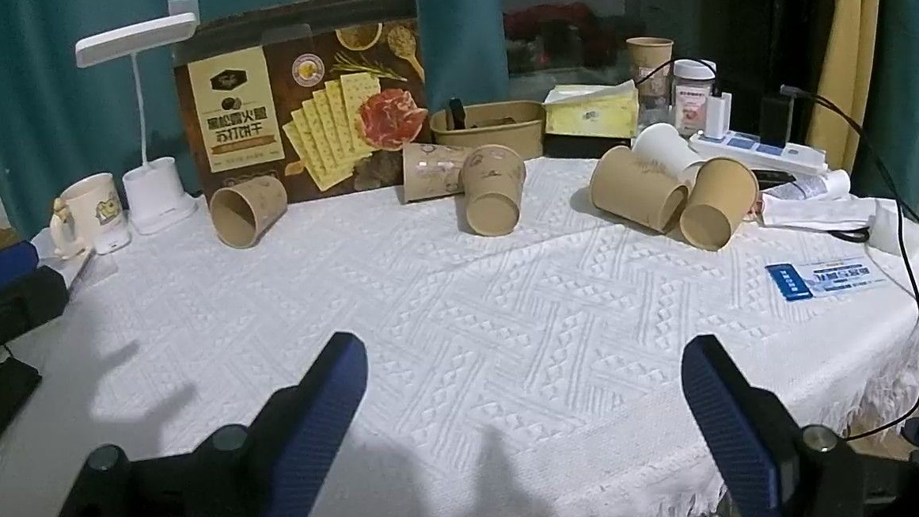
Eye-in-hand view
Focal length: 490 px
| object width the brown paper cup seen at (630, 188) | 63 mm |
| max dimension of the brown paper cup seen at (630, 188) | 94 mm |
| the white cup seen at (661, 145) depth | 542 mm |
